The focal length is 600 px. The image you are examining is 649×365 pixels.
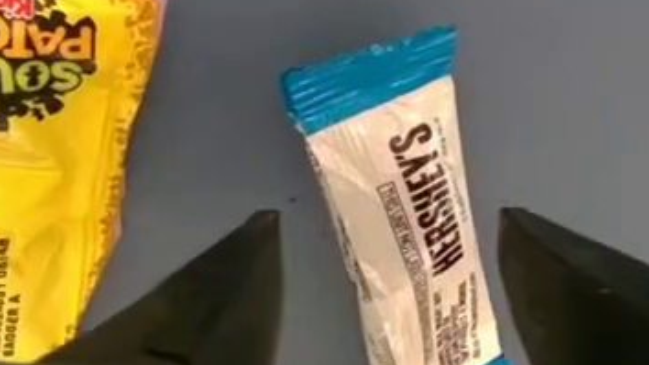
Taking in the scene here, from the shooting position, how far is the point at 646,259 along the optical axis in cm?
15.5

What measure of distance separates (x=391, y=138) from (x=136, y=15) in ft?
0.14

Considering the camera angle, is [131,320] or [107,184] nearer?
[131,320]

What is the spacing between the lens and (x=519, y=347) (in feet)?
0.51

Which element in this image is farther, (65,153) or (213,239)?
(213,239)

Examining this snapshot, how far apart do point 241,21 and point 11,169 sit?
4.6 centimetres

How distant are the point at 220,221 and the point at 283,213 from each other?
13 millimetres

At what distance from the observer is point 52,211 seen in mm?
102

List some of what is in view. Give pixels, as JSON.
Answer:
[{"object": "blue-and-white bar", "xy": [402, 252]}]

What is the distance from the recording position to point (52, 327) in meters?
0.11

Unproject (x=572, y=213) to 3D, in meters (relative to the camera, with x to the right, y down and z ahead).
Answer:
(0.060, 0.007, 0.143)

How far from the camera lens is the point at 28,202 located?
10.0 cm

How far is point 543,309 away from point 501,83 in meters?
0.05

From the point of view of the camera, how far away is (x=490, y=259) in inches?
5.60

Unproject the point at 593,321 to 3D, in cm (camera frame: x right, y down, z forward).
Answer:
(3.3, 1.7, 7.5)

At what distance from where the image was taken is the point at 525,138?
0.13 meters

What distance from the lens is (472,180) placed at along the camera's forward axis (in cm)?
13.2
